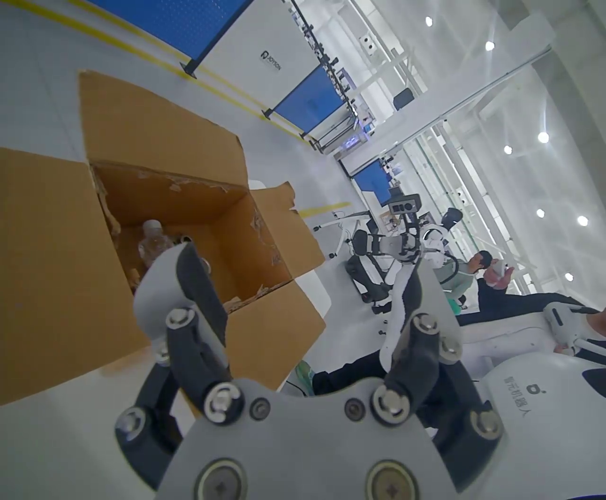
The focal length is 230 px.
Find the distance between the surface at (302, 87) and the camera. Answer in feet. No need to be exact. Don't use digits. Ten feet
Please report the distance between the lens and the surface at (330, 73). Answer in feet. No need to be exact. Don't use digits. Ten feet
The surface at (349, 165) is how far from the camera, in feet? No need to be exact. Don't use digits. Seventeen feet
